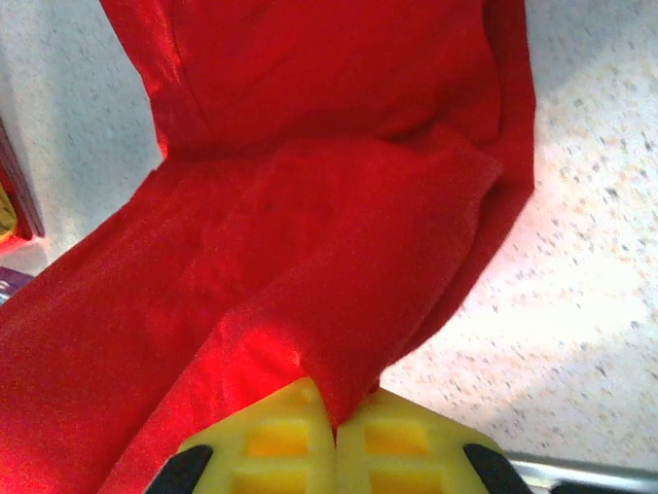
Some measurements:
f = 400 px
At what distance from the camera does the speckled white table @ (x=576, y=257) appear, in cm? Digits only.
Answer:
19.8
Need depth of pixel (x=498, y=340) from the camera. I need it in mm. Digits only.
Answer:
230
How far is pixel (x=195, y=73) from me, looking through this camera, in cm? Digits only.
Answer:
27.0
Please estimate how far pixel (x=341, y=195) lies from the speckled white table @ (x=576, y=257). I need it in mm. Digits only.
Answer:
124
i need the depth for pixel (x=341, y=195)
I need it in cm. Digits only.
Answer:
22.5
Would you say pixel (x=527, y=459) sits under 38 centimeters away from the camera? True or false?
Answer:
true
